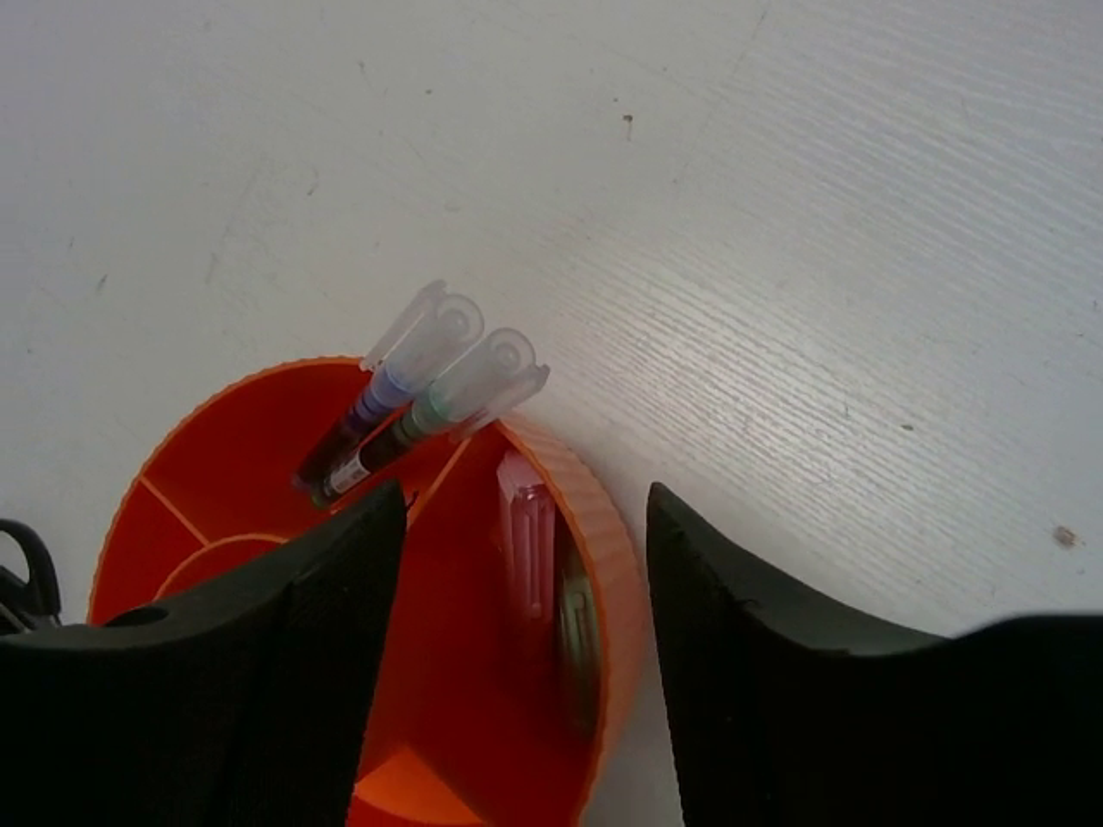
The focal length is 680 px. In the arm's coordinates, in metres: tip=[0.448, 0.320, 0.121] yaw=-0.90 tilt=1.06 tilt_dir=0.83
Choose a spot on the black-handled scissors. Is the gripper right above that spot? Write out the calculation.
Black-handled scissors: at (28, 603)
Going straight down, the gripper lands at: (544, 501)
Gap right in the image ~ -0.272 m
Gap up in the image ~ -0.043 m
Image right, in the arm's axes = (cos(yaw), sin(yaw)) = (cos(-0.90), sin(-0.90)) = (0.622, -0.783)
Image up, in the arm's axes = (-sin(yaw), cos(yaw)) = (0.783, 0.622)
Move = gap right * image right + gap up * image up = -0.272 * (0.622, -0.783) + (-0.043) * (0.783, 0.622) = (-0.203, 0.186) m
New position = tip + move = (0.448, 0.320) + (-0.203, 0.186) = (0.245, 0.506) m
Distance to move = sqrt((-0.203)**2 + 0.186**2) = 0.275 m
Lined up (within 0.02 m)? 0.275 >= 0.02, so no
